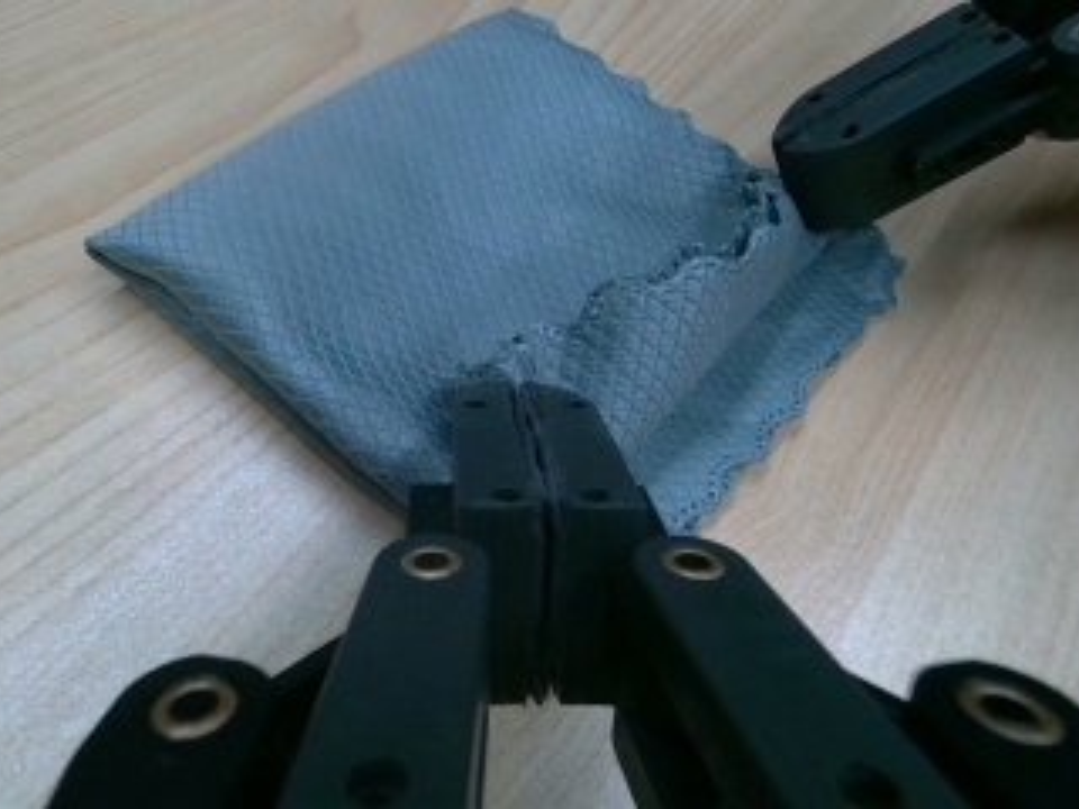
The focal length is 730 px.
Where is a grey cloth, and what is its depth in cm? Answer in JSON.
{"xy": [490, 220], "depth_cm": 13.8}
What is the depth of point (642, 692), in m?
0.070
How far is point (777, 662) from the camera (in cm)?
5.6
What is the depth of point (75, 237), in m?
0.145
